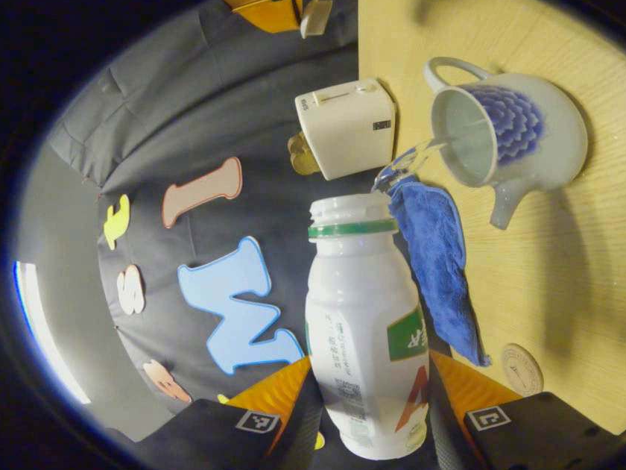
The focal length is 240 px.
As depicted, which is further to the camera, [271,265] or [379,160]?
[271,265]

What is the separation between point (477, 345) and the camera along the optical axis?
27.0 centimetres

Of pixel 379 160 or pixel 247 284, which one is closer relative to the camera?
pixel 379 160

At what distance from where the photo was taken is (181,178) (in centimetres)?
71.4

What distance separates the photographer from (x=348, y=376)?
0.082 m

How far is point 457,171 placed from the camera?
0.102 m

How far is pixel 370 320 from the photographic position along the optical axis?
0.259ft

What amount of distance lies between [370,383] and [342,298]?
4.3 cm

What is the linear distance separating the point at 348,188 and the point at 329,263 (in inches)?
19.86

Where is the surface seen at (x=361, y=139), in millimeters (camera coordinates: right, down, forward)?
(77, -196, 390)

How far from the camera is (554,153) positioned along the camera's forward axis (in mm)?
54

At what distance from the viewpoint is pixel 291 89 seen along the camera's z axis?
674mm

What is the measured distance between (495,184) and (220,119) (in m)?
0.896

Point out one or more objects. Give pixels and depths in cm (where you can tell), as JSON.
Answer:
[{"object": "coaster", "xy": [522, 368], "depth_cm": 15.1}, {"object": "open teapot", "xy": [505, 139], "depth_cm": 5.9}, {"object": "tilted water bottle", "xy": [364, 321]}]

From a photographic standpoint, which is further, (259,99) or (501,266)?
(259,99)

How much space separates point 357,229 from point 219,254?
1.972 ft

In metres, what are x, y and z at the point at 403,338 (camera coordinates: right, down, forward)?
(0.034, 0.046, 0.079)

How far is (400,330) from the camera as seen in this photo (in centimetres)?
7.9
